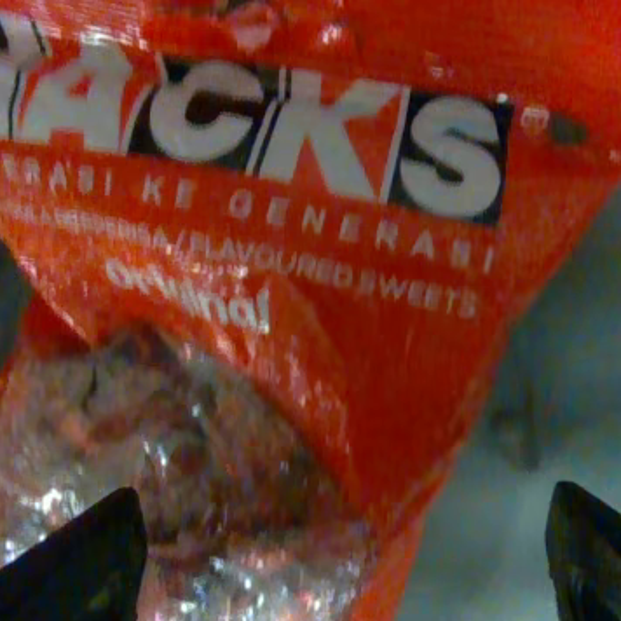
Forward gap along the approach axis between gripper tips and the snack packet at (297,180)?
0.009 m
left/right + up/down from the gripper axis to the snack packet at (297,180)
left by 0.006 m and up by 0.054 m
